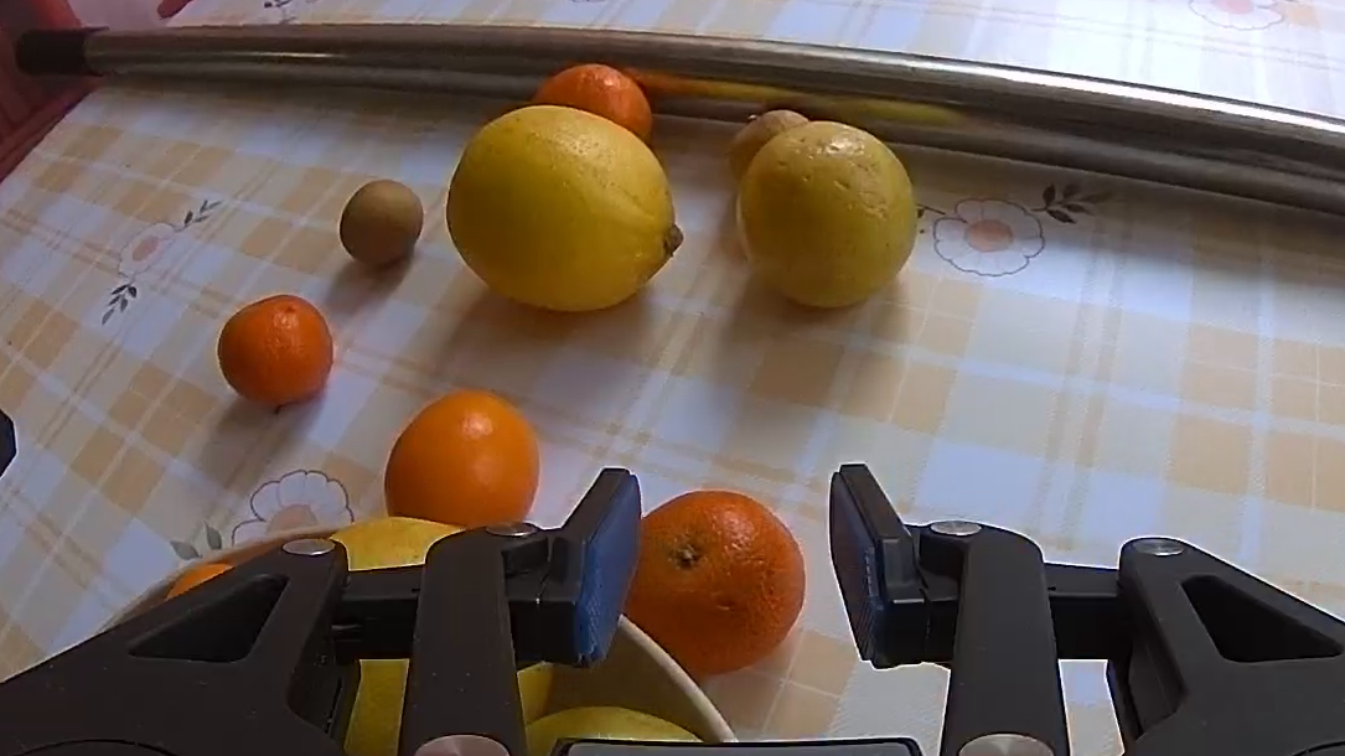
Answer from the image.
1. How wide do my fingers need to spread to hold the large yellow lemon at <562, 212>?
59 millimetres
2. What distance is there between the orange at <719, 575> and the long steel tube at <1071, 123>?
161 millimetres
